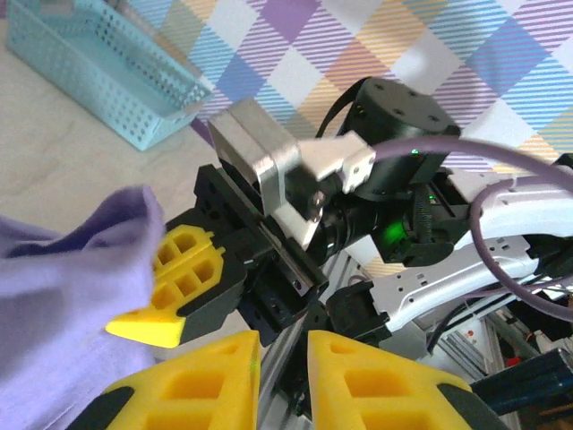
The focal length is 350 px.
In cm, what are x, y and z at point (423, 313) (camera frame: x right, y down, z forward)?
(32.8, 22.5, 80.4)

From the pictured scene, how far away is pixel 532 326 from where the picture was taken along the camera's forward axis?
1.218 m

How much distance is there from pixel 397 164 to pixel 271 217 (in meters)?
0.081

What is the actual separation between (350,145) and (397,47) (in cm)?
56.6

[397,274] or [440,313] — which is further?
[440,313]

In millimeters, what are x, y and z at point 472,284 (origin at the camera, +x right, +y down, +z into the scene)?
(234, 83, 428)

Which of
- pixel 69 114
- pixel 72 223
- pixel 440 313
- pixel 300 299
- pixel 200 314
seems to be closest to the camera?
pixel 200 314

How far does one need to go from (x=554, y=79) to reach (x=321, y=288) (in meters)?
0.620

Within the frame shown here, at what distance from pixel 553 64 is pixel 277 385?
25.55 inches

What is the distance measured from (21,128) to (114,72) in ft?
0.890

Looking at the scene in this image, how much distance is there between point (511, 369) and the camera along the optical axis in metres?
0.682

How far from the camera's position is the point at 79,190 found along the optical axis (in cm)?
47.3

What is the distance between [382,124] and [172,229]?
0.423 ft

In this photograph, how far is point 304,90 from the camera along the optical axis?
0.714 m

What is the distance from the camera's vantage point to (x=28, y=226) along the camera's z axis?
0.389m

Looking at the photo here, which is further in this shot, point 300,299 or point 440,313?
point 440,313

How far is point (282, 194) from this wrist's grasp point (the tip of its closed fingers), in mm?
82

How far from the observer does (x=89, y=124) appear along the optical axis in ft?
1.854

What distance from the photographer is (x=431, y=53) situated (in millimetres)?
611

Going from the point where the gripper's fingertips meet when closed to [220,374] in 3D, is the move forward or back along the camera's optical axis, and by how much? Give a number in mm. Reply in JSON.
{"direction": "back", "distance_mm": 23}

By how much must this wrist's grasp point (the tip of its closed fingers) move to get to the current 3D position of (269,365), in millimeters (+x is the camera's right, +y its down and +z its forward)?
(-18, 169, 389)

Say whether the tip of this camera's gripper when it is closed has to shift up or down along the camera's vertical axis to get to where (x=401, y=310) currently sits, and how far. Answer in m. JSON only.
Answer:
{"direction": "down", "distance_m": 0.082}

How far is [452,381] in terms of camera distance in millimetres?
65

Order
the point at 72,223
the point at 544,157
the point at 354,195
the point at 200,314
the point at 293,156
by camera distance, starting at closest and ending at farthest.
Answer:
the point at 293,156
the point at 200,314
the point at 354,195
the point at 72,223
the point at 544,157

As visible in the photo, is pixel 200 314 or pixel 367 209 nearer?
pixel 200 314

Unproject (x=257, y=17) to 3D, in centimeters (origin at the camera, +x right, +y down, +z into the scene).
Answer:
(-4.8, -39.4, 69.3)

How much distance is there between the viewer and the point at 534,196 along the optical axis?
32.2 centimetres
